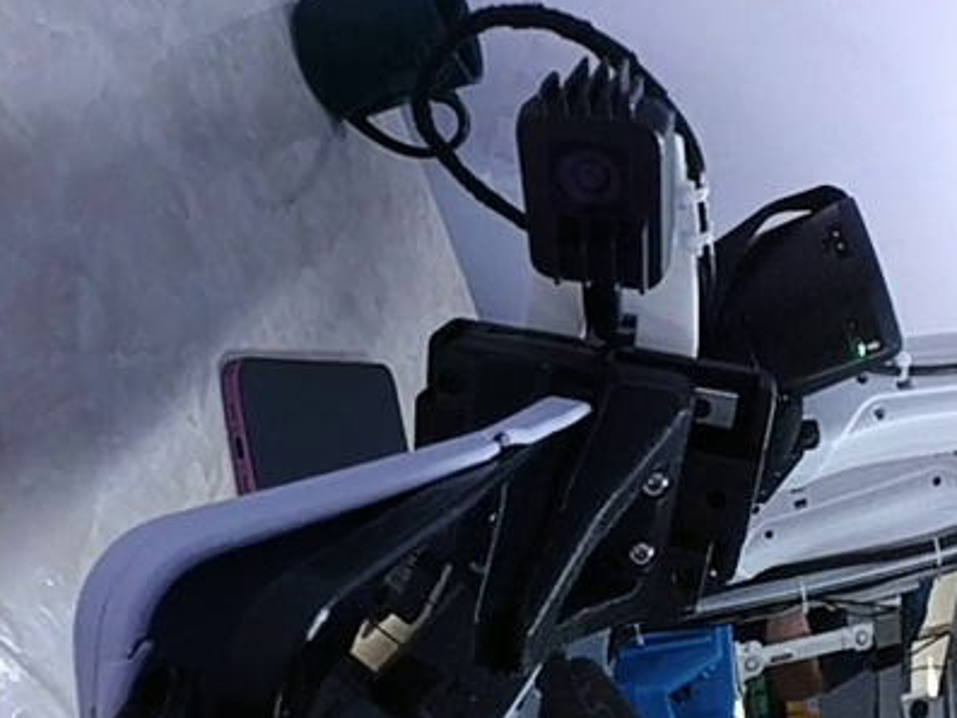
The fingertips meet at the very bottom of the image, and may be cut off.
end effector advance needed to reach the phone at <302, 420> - 233mm
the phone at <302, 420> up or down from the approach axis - Down
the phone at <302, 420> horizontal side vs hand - Left
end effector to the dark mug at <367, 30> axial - 403mm
